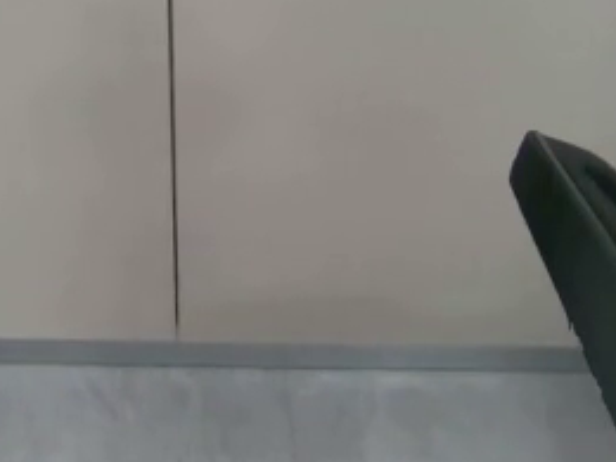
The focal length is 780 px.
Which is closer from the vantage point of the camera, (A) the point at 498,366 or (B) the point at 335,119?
(B) the point at 335,119

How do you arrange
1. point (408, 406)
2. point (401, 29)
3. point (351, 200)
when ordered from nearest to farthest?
point (401, 29) < point (351, 200) < point (408, 406)

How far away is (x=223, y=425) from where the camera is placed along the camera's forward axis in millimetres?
815

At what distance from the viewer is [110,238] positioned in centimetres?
66.0

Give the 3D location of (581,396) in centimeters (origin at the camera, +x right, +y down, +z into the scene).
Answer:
(28.9, 17.9, 90.0)

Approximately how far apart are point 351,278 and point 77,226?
0.255 meters

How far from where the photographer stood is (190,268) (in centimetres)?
69.5

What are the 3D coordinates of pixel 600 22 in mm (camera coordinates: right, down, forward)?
(199, -146, 567)

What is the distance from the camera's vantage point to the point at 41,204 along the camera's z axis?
0.625 m

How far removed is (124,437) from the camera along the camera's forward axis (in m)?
0.789

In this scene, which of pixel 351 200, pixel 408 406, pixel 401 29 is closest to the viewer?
pixel 401 29

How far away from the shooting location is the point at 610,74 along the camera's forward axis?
23.59 inches

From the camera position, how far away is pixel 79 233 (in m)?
0.652

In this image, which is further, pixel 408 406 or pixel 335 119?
pixel 408 406

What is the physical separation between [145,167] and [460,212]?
0.269 metres

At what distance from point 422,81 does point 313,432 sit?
40.9 cm

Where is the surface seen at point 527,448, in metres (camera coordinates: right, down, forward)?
(0.218, 0.223, 0.845)

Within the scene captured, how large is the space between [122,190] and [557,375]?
553 millimetres

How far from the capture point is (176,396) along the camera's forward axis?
32.63 inches

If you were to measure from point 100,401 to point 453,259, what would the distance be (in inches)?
15.60

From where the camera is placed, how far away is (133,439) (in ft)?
2.589

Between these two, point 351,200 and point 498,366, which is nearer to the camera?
point 351,200

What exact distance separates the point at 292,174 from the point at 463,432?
379 mm
